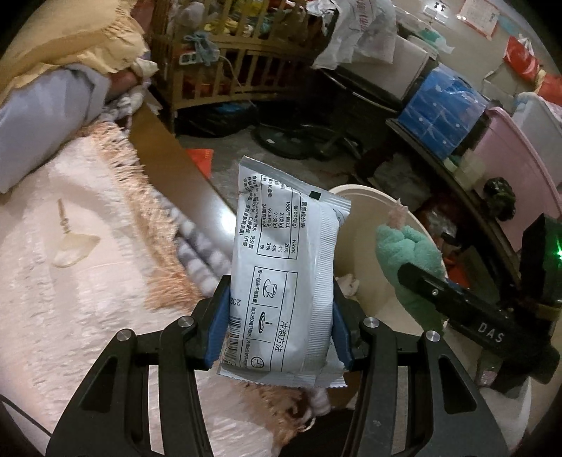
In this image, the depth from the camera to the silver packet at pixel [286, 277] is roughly 9.8 centimetres.
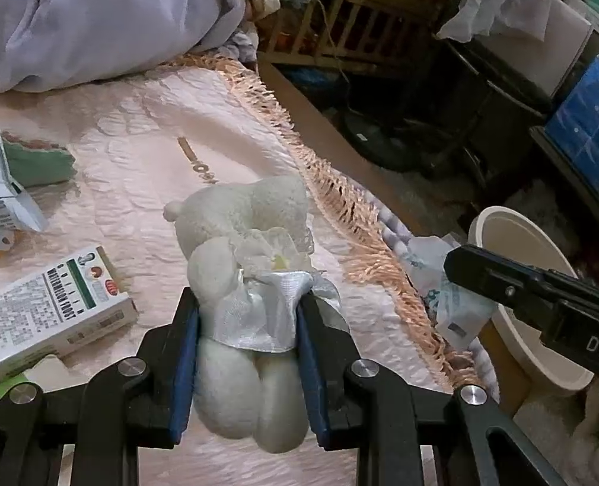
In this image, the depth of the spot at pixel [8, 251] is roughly 20.7 centimetres.
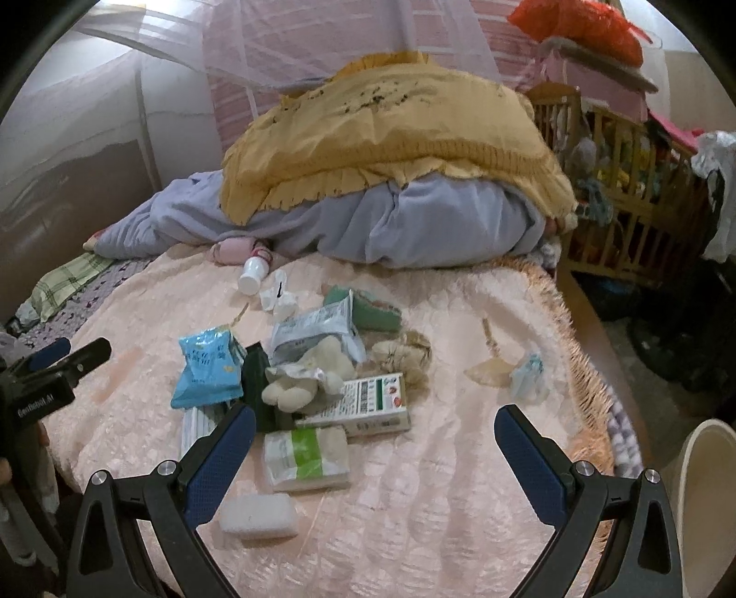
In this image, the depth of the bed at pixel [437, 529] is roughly 16.4 centimetres.
